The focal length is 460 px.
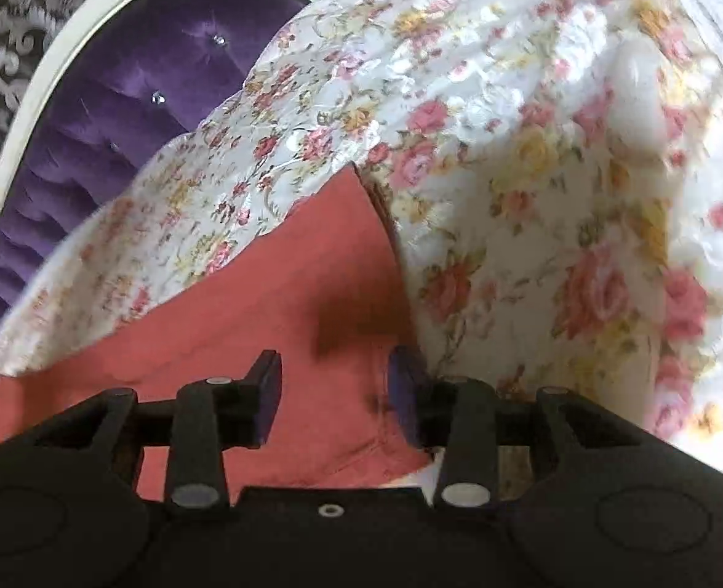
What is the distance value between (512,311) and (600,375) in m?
0.040

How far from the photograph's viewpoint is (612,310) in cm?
12.4

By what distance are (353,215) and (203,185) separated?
7.82 inches

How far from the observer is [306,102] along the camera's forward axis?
31.6 cm

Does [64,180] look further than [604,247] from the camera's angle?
Yes

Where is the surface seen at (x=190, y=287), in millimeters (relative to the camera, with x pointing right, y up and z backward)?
(-111, 3, -285)

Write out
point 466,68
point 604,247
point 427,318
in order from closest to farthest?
point 604,247 → point 427,318 → point 466,68

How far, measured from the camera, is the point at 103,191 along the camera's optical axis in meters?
0.538

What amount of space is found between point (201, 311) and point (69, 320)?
0.292 m

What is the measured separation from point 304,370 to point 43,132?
54.6 cm

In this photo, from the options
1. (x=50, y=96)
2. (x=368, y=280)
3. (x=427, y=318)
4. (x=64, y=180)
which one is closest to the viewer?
(x=427, y=318)

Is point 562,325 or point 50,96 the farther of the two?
point 50,96

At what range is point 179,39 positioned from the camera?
0.409 m

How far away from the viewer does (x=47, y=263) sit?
63.5 cm

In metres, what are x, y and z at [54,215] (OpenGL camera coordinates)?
(-0.461, 0.111, -0.571)

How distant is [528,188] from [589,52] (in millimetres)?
64

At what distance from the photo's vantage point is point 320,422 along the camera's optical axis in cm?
18.1

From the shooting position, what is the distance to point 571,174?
14.6 centimetres

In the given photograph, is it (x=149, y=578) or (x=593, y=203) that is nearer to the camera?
(x=149, y=578)

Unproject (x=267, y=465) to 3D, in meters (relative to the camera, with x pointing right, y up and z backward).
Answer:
(-0.039, -0.074, -0.185)

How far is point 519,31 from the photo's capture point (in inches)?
8.50

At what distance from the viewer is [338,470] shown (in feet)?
0.545

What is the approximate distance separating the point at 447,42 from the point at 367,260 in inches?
6.03
